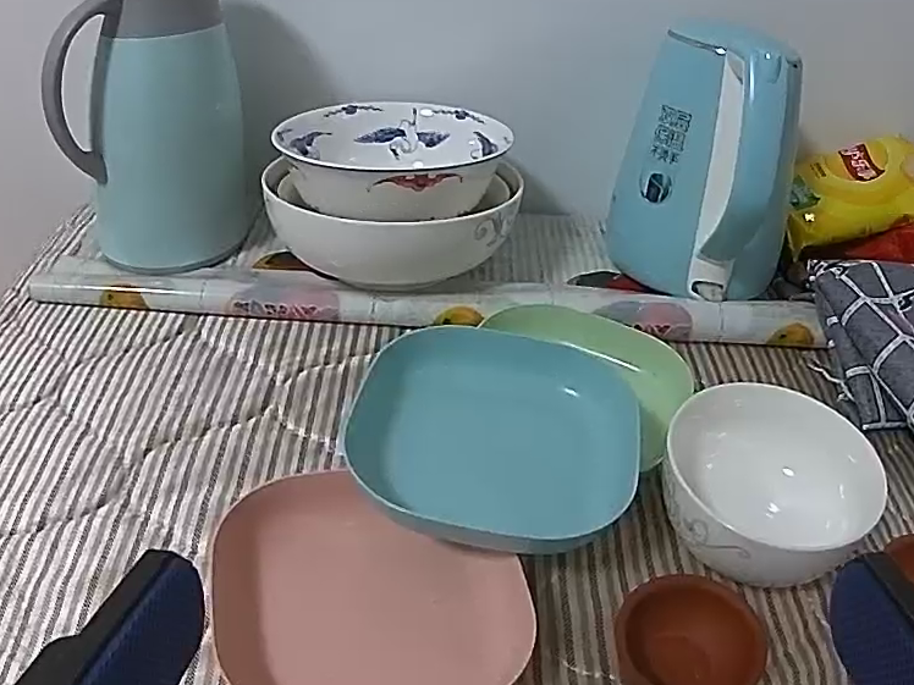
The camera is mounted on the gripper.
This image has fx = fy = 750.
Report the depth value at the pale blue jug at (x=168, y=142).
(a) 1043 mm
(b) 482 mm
(b) 482 mm

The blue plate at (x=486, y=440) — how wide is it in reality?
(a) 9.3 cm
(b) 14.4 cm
(b) 14.4 cm

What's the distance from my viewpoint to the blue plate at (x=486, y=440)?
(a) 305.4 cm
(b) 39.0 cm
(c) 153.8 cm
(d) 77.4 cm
(b) 39.0 cm

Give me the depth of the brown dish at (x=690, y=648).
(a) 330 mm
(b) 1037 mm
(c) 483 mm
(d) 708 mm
(a) 330 mm

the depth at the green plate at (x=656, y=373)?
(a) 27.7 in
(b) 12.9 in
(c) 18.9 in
(c) 18.9 in

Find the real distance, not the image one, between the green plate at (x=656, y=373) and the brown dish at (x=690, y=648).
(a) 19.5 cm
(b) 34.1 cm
(a) 19.5 cm

